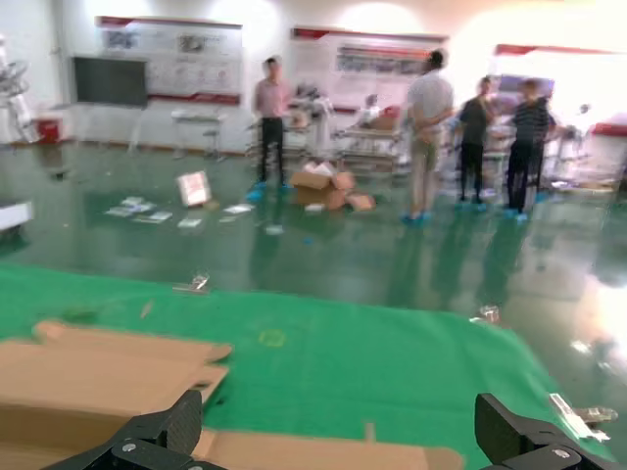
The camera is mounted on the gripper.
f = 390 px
Between the spot at column 177, row 200 and the spot at column 608, row 295, the greater distance from the camera belongs to the spot at column 177, row 200.
From the lens, the spot at column 42, row 252 is about two hundred seventy-nine centimetres away.
Between the spot at column 471, row 282 and the spot at column 582, row 38, the lens is nearest to the spot at column 471, row 282.
